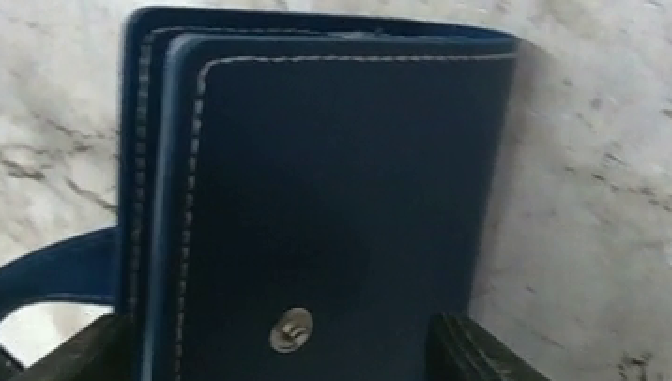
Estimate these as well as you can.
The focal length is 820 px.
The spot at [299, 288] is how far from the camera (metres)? 0.144 m
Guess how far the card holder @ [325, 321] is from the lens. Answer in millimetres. 151 mm
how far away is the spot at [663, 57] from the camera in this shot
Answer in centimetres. 15.4 cm
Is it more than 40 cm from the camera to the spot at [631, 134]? nope
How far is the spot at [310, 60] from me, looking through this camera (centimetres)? 12.9 cm
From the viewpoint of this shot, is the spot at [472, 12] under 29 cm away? yep
